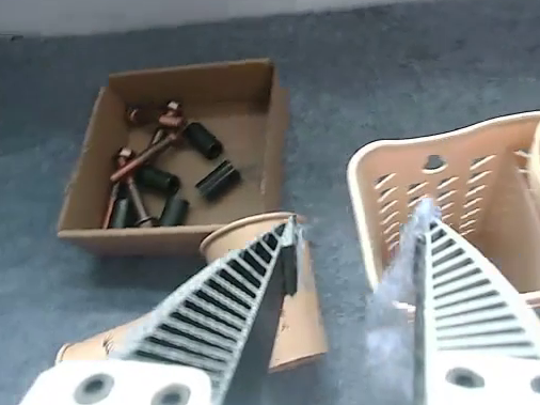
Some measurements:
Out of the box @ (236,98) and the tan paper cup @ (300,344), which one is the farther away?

I'd go with the box.

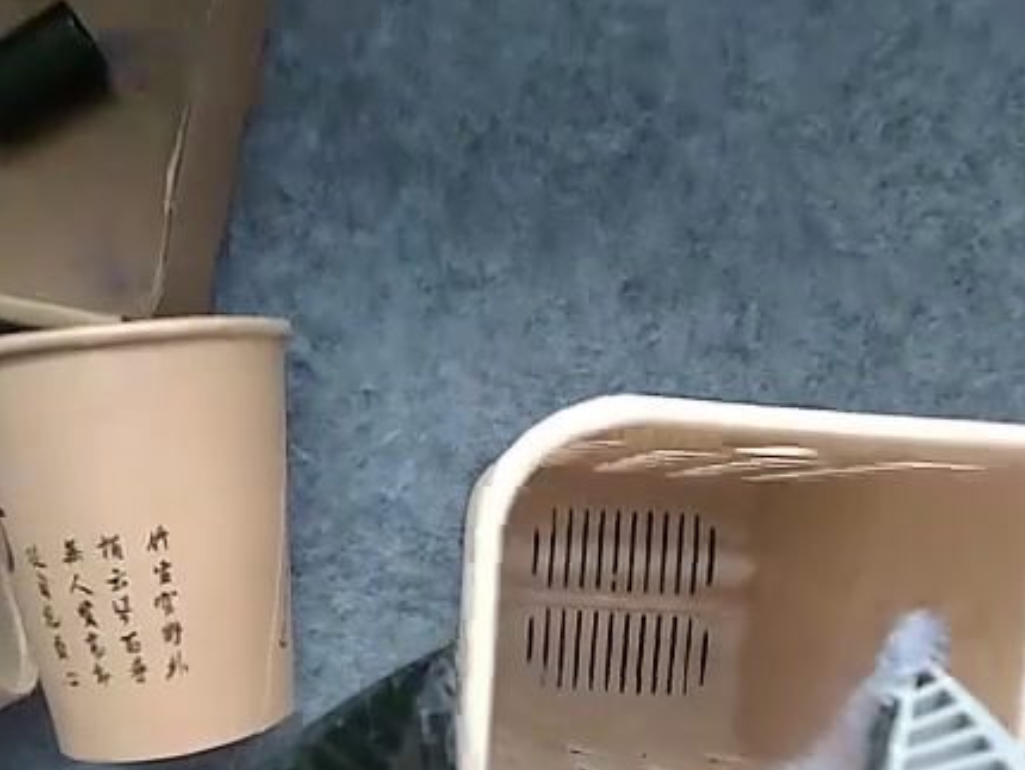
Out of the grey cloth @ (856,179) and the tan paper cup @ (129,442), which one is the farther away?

I'd go with the grey cloth.

